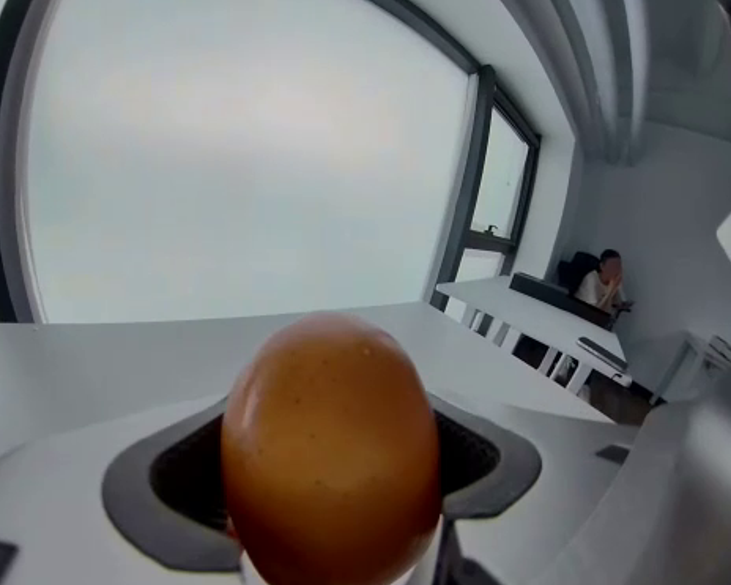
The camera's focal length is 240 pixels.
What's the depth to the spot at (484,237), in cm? Close to 132.0 cm.
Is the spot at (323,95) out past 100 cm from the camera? No
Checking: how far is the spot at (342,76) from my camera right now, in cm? Roughly 57.7 cm from the viewpoint.
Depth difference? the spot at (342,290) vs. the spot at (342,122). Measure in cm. Just about 29.4 cm.
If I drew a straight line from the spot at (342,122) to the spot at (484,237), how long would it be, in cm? About 103.8 cm apart.
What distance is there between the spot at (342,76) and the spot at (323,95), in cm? About 10.3 cm.
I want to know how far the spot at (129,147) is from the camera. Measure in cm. It's about 33.2 cm away.
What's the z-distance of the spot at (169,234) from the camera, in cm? 47.8 cm or so.
